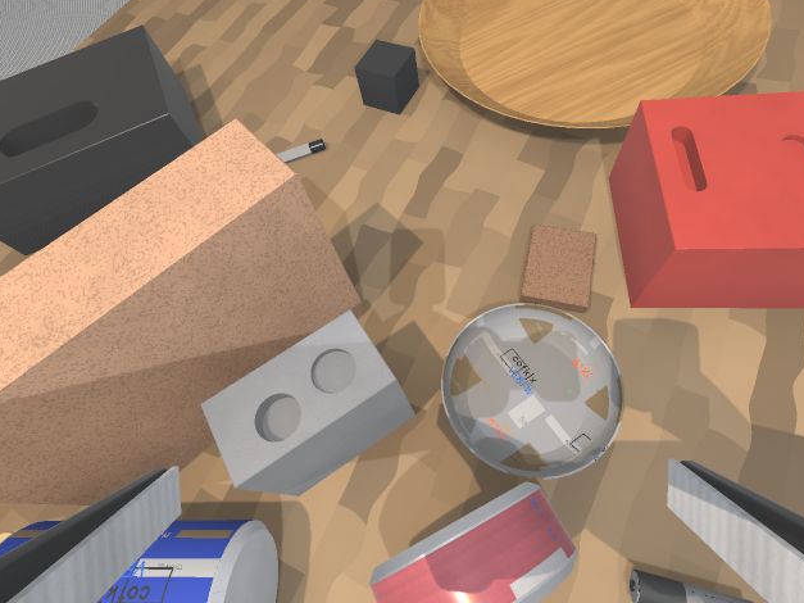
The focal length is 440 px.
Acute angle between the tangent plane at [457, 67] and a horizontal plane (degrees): 37
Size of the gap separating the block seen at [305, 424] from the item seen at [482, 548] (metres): 0.055
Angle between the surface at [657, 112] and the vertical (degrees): 90
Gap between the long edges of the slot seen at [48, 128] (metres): 0.033
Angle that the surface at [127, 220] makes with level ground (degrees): 0
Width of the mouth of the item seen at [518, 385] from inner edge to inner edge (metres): 0.094
